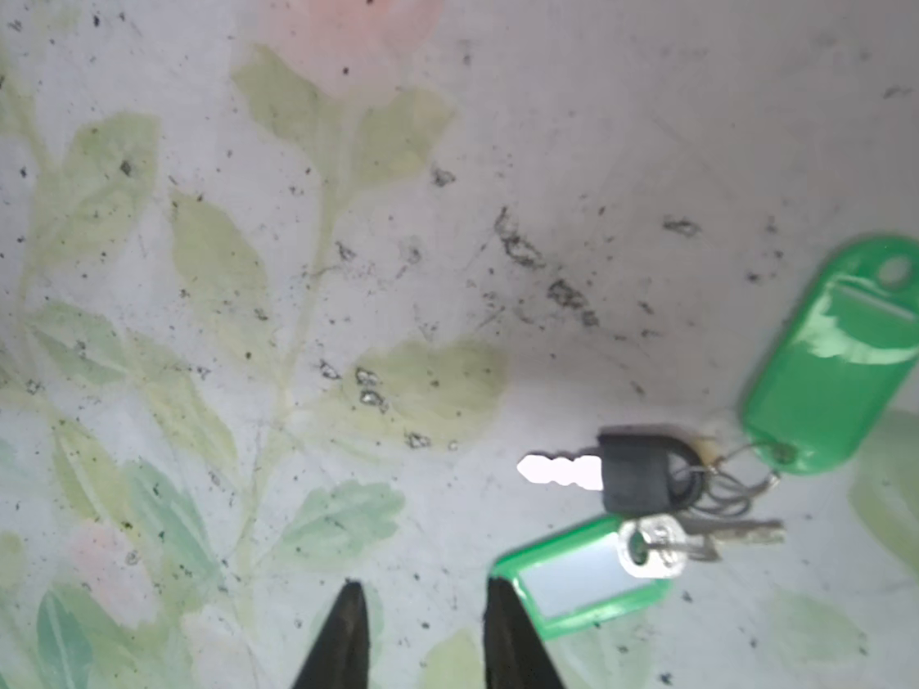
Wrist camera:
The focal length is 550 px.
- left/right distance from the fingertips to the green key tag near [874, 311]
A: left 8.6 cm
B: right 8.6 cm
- B
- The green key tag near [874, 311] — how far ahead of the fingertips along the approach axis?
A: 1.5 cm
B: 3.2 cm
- B
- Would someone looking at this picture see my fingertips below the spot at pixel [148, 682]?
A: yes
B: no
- B
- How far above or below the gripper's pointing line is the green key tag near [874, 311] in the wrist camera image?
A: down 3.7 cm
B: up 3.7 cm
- B
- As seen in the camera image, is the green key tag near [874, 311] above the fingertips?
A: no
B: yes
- B
